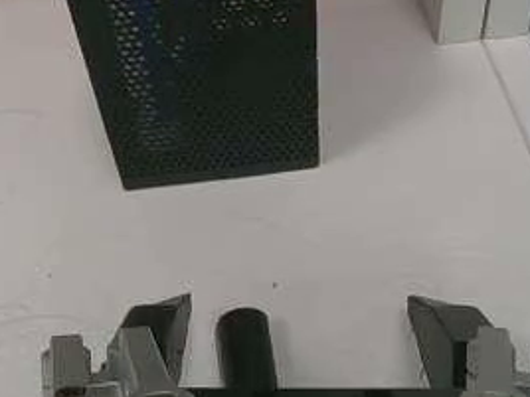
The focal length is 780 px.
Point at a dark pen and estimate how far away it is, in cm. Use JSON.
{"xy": [244, 348], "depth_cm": 21.9}
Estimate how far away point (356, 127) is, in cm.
29.2
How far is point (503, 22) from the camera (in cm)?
31.4
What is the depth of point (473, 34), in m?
0.318
